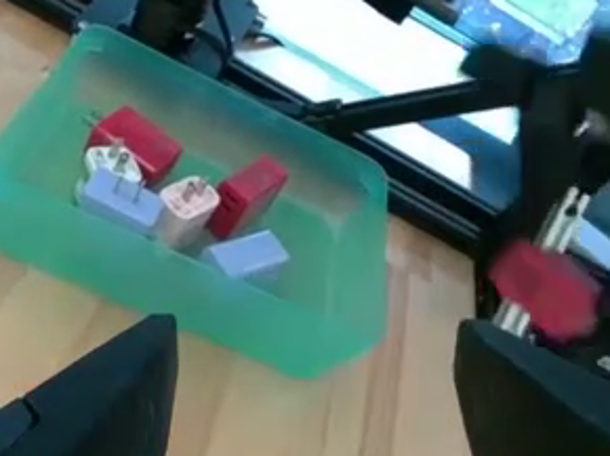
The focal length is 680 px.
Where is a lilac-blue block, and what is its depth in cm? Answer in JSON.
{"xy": [251, 259], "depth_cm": 43.8}
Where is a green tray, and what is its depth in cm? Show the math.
Position in the image: (301, 322)
Edge pixels: (14, 119), (386, 305)
Apparent size = sqrt((386 - 14)^2 + (305 - 119)^2) = 416 px
Actual size ≈ 25.8 cm
Distance = focal length * actual size / apparent size = 680 * 25.8 / 416 = 42.2 cm
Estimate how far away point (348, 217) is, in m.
0.57
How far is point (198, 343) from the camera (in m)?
0.43
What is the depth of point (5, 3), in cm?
57.9
